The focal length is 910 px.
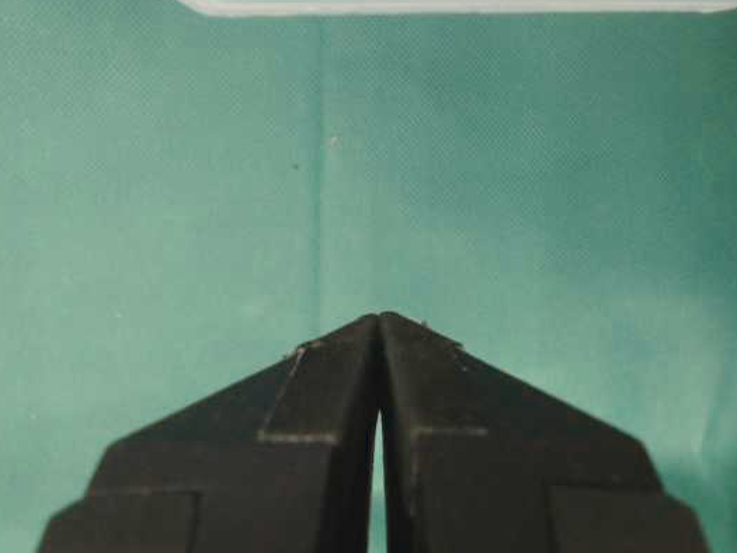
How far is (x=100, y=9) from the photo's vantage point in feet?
0.935

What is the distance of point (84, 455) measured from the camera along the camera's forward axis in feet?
1.092

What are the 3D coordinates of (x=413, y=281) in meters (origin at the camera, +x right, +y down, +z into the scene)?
(0.015, 0.002, 0.313)

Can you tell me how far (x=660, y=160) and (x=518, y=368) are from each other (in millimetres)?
90

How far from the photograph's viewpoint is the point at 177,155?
301mm

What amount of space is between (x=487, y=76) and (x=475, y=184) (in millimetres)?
36

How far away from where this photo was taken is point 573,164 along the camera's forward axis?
0.317 m

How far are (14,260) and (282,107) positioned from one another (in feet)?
0.341

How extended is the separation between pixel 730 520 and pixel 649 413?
0.222 feet

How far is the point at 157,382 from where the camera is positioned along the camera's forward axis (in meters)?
0.326

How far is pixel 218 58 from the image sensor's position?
0.959 ft

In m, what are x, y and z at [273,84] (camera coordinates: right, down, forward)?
(-0.031, -0.061, 0.294)

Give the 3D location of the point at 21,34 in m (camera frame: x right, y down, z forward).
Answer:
(-0.107, -0.075, 0.284)

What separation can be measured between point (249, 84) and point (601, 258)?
0.453 ft

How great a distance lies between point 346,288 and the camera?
308 millimetres

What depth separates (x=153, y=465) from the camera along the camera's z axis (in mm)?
85

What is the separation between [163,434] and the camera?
9.0 centimetres

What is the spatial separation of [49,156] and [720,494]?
288 millimetres
